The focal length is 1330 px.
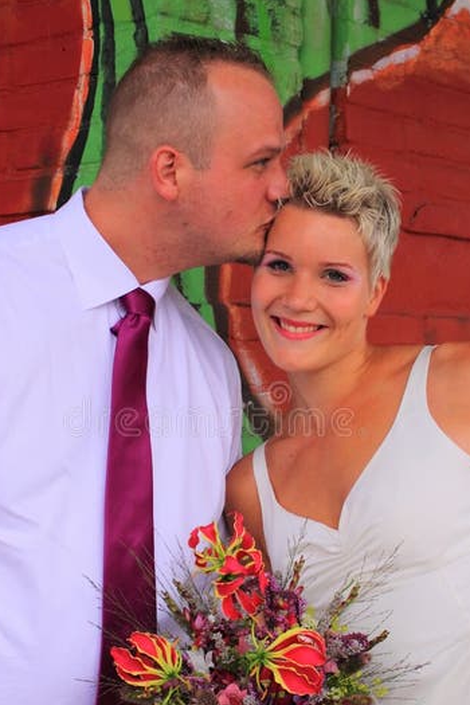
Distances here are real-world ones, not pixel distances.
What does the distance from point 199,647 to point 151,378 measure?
2.24 feet

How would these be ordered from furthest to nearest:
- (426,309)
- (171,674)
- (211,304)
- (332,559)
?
(426,309) → (211,304) → (332,559) → (171,674)

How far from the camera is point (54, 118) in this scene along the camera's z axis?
3703 mm

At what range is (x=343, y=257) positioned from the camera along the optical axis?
2.97m

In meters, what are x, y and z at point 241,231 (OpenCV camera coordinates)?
(0.01, -0.26, 2.93)

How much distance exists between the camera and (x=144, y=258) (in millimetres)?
2872

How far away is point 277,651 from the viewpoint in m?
2.35

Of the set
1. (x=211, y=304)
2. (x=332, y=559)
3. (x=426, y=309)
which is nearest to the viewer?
(x=332, y=559)

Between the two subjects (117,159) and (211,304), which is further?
(211,304)

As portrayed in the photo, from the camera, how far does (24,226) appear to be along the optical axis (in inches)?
113

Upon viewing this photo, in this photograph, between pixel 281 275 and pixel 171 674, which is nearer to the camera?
pixel 171 674

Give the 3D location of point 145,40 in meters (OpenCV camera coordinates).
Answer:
(-0.23, -0.80, 3.45)

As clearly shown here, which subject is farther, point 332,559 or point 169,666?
point 332,559

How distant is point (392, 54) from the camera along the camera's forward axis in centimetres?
419

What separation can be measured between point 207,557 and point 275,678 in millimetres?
294

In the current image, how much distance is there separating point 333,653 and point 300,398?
83 centimetres

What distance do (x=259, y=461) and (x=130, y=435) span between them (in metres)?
0.47

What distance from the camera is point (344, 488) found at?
292cm

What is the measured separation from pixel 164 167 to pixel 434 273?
1.71m

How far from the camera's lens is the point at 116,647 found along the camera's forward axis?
8.10ft

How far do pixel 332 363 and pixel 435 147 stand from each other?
1536 millimetres

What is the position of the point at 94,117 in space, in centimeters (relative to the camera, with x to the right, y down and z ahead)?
(-38, -63, 360)

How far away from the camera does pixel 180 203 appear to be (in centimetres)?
284
